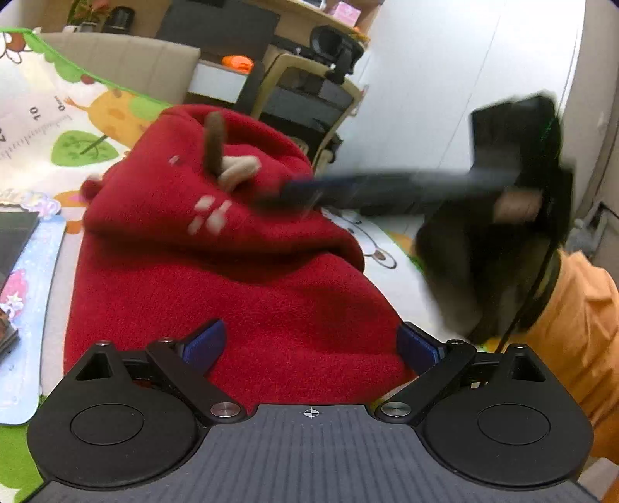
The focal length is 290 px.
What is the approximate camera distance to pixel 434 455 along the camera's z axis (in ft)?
0.147

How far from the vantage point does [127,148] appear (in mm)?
477

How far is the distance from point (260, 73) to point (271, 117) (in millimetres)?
233

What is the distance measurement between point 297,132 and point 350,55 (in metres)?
0.420

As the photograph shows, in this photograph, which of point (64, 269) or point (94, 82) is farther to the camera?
point (94, 82)

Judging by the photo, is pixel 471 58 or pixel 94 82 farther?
pixel 471 58

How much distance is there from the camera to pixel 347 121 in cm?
160.8

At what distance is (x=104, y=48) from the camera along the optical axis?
2.674 feet

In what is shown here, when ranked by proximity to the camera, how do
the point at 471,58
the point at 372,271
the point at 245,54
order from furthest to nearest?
1. the point at 245,54
2. the point at 471,58
3. the point at 372,271

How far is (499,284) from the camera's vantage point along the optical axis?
0.525 feet

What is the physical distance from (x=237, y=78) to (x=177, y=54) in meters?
0.334

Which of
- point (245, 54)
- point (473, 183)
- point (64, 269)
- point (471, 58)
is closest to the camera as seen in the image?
point (473, 183)

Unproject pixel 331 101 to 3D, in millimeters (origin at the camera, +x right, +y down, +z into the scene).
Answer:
(91, -677, 1142)

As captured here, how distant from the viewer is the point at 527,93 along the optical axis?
63.7cm

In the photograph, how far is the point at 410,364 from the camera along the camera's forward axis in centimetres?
12.1

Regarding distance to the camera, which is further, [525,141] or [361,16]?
[361,16]

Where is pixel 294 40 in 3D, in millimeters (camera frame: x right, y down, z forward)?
(-104, -1452, 1550)

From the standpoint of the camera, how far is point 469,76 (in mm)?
847

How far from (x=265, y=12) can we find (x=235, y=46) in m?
0.321

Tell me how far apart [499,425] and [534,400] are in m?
0.016

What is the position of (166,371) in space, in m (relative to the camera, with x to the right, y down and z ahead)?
(-0.042, 0.034, 0.074)

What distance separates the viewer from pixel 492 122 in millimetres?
157

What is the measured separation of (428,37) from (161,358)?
62.71 inches
